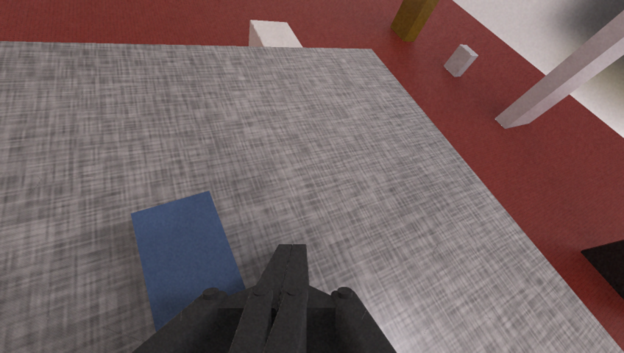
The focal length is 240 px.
The z-distance from the camera to the block at (183, 254) is 98 mm.
Of pixel (452, 165) and pixel (179, 96), the shallower in depth is pixel (179, 96).
Seen from the camera, pixel (307, 179) lies at a depth of 171 mm.
Pixel (413, 85) sits 2188 mm from the camera.
Measured from the camera, pixel (243, 161) is 165 mm away.
Seen from the camera, pixel (491, 145) lies at a depth of 1993 mm.
In camera coordinates, pixel (450, 323) has a depth of 142 mm.
